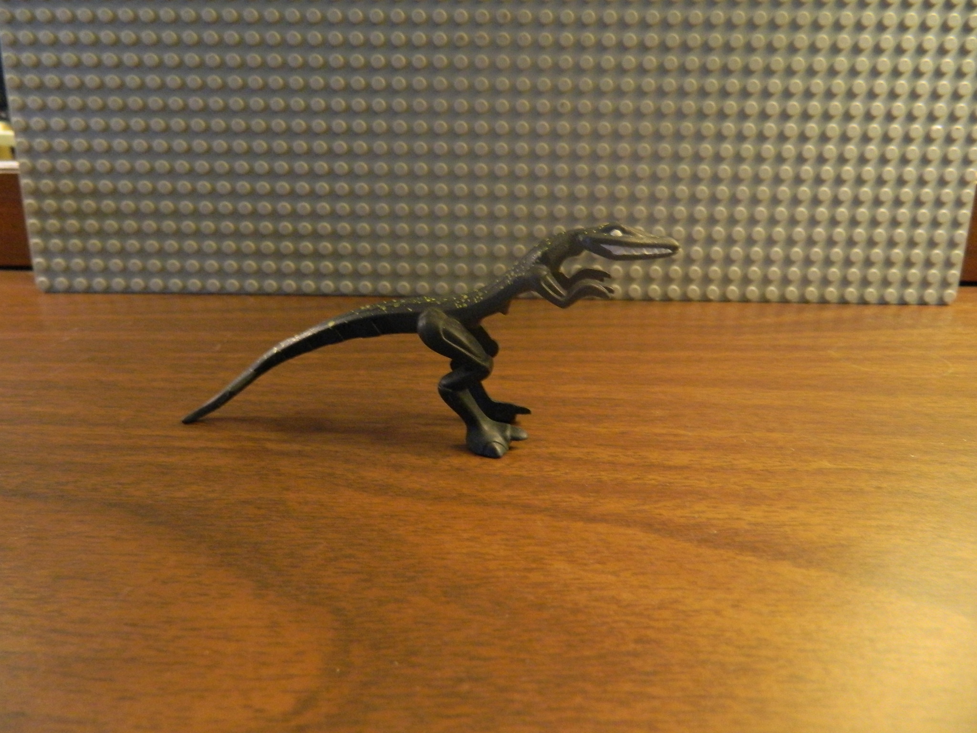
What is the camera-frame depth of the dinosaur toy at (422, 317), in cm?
15.4
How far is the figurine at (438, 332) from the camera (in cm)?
15.4
